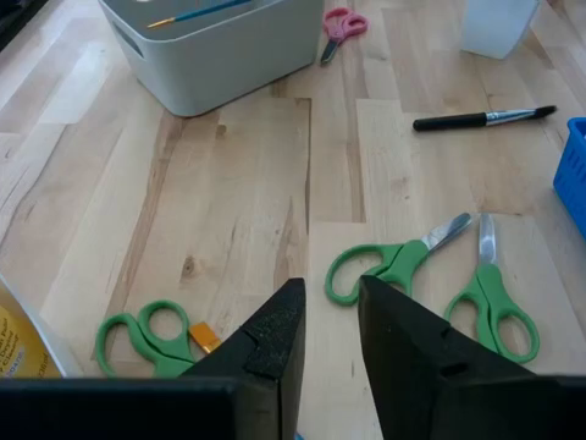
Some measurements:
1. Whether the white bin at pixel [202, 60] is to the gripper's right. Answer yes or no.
No
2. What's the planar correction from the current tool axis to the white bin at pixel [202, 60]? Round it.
Shift 9 cm left and 7 cm up.
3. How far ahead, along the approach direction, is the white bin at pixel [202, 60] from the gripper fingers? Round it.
Still 26 cm.
